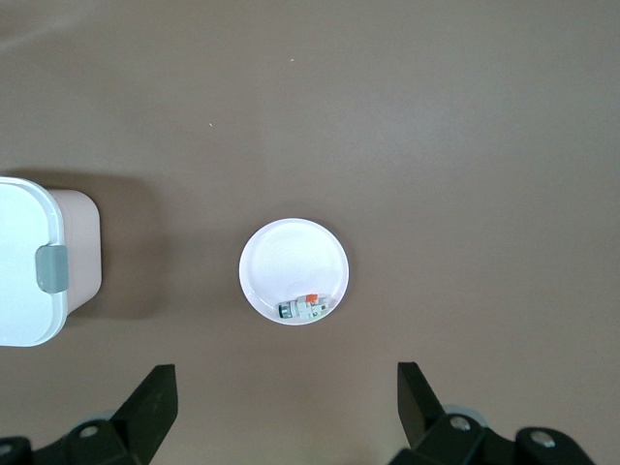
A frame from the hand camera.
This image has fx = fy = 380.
Does the white plate stretch wider than 10 cm? Write 1 for yes and 0 for no. -> 1
